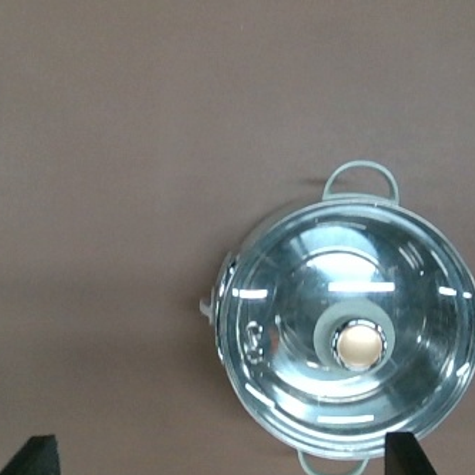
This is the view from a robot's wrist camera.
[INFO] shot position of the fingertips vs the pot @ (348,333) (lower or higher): lower
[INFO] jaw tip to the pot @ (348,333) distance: 30 cm
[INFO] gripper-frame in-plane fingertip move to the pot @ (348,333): right by 9 cm and down by 5 cm
